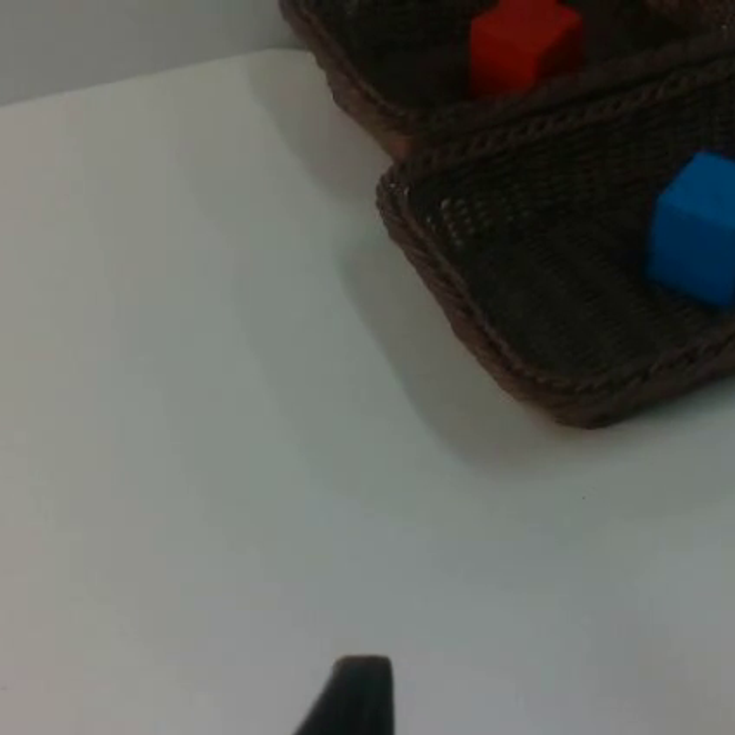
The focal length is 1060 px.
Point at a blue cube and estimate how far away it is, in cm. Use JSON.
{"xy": [718, 215], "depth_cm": 52.0}
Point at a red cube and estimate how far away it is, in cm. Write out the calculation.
Pixel: (526, 42)
Edge pixels: (470, 47), (583, 47)
Apparent size = 583 - 470 = 113 px
Real size ~ 6.8 cm
Depth = focal length * real size / apparent size = 1060 * 6.8 / 113 = 63.8 cm
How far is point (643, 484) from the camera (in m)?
0.497
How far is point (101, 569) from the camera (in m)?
0.473
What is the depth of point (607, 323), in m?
0.545
